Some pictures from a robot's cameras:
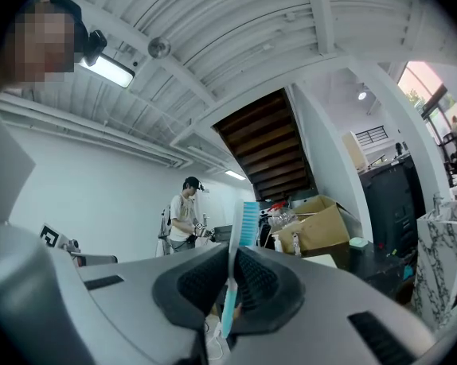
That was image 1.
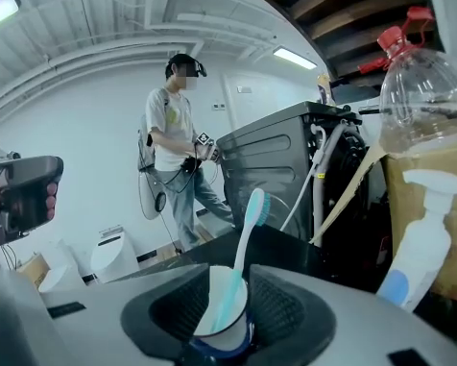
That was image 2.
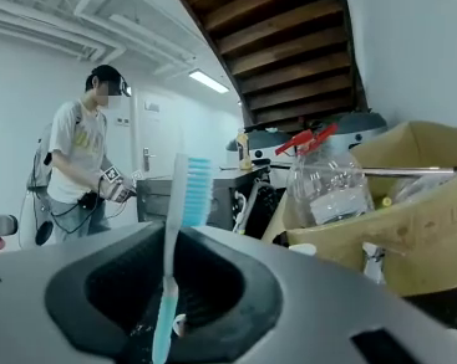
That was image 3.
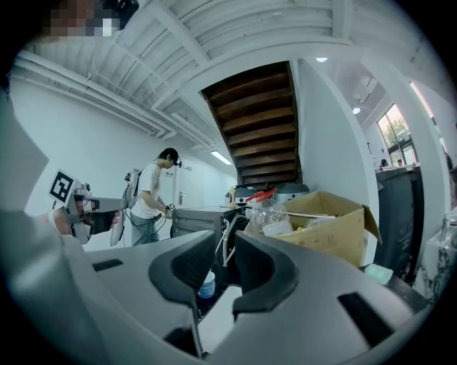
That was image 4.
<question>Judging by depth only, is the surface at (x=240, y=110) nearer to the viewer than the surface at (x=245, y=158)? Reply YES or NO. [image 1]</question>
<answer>YES</answer>
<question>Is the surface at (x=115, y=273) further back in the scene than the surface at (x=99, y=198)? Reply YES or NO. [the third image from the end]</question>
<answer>NO</answer>
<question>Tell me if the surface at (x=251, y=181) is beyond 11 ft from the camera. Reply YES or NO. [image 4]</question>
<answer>NO</answer>
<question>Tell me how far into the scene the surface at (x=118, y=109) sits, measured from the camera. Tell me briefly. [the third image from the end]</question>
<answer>Roughly 5.0 ft.</answer>
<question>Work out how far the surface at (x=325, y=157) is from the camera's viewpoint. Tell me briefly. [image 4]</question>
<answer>3.2 ft from the camera.</answer>
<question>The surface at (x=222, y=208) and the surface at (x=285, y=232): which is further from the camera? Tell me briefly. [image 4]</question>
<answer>the surface at (x=222, y=208)</answer>
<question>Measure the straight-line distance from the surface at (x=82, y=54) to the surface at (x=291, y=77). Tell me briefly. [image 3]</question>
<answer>Approximately 7.8 ft.</answer>
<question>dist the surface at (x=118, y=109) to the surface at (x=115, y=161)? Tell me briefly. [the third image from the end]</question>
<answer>It comes to 2.3 ft.</answer>
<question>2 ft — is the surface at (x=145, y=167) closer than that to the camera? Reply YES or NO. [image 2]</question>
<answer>NO</answer>
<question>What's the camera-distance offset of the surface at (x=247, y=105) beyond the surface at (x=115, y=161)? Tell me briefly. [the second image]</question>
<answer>2.7 ft.</answer>
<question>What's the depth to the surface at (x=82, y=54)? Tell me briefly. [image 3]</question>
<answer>The surface at (x=82, y=54) sits about 4.5 ft away.</answer>
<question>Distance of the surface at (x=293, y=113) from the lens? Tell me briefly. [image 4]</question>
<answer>About 4.3 ft.</answer>
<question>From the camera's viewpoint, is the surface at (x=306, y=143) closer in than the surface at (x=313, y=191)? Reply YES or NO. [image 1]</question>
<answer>NO</answer>
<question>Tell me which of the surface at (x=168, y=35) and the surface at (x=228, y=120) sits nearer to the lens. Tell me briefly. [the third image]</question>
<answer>That would be the surface at (x=168, y=35).</answer>
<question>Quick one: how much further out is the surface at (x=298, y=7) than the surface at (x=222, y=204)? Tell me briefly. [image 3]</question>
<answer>by 1.7 ft</answer>
